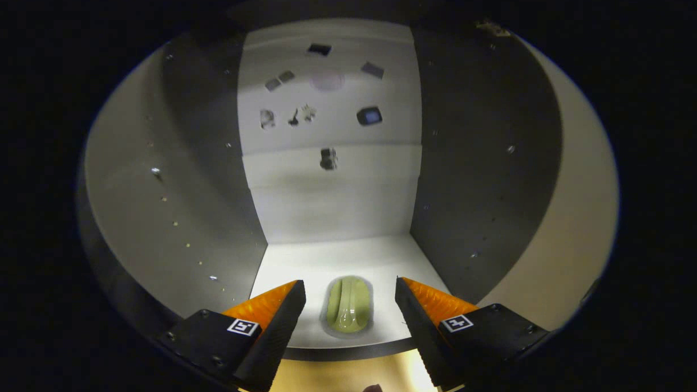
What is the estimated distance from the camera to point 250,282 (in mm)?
264

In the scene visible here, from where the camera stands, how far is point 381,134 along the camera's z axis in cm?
32.6

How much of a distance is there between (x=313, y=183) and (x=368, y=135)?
0.145 m

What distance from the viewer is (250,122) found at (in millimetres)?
283

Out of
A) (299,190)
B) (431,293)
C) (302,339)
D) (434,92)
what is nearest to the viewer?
(431,293)

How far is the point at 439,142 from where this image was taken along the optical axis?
27.9 cm

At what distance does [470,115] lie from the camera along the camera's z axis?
0.187 meters

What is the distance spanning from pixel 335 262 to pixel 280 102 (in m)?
0.353

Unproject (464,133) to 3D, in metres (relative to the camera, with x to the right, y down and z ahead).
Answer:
(0.160, -0.102, 0.211)

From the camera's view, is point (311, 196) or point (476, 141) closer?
point (476, 141)

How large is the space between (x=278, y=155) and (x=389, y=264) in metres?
0.308

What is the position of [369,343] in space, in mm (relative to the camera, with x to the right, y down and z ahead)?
(27, 217, 166)

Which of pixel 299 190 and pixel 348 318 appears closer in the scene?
pixel 348 318

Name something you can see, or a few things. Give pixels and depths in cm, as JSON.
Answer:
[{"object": "cabinet", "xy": [334, 209], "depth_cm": 37.6}, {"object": "white floor panel", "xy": [300, 260], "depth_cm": 34.2}, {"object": "back panel", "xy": [329, 107], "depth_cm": 29.5}]

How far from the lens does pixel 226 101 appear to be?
0.226 m

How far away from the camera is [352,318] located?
204 millimetres

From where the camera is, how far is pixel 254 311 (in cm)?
8.2

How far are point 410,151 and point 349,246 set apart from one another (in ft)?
0.845
